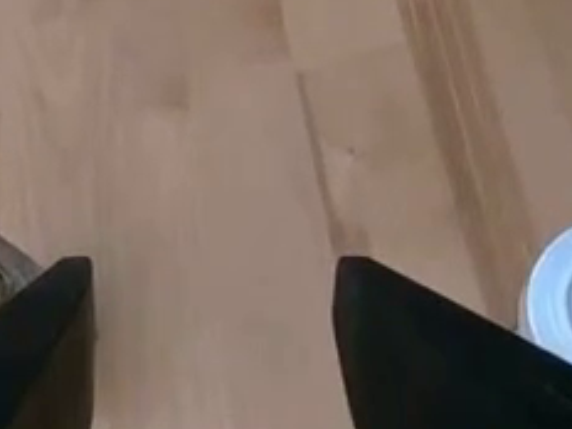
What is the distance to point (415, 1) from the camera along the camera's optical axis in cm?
34.6

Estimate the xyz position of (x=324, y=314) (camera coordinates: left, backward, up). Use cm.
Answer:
(-1.2, -30.5, -3.6)

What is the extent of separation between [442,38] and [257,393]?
16.1cm

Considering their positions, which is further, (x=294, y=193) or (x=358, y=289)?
(x=294, y=193)

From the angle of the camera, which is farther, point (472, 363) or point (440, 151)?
point (440, 151)

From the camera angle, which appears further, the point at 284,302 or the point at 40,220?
the point at 40,220

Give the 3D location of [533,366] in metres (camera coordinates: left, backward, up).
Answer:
(-0.022, -0.079, -0.014)

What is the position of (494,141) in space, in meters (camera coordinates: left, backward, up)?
(-0.076, -0.319, 0.028)

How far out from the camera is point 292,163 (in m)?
0.328

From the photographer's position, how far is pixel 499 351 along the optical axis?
0.082m

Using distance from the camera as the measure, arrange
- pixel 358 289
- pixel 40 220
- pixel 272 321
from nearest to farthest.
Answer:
pixel 358 289, pixel 272 321, pixel 40 220

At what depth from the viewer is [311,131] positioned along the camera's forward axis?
33.2 cm

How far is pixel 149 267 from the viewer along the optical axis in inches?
12.62

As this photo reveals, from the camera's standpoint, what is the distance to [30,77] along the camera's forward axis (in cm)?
36.4

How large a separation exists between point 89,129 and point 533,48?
0.186 m

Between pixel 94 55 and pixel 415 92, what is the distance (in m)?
0.145

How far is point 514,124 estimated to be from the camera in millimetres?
321

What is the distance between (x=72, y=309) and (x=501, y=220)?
0.242 m

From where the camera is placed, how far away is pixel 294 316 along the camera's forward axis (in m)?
0.306

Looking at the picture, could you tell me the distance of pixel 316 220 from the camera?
0.318 m

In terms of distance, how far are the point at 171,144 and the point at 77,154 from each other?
4.3cm

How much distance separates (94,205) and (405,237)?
0.127m

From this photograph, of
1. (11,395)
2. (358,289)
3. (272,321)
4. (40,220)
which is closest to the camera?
(11,395)
